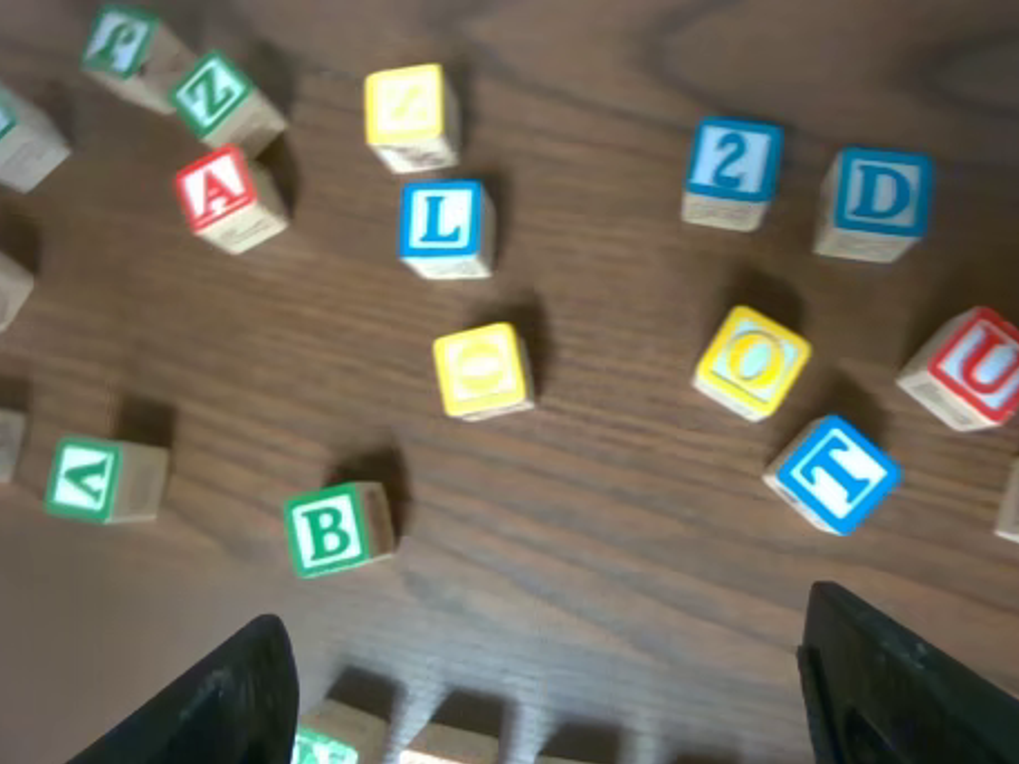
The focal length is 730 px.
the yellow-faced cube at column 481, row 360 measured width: 1.3 in
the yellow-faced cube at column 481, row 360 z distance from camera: 10.5 in
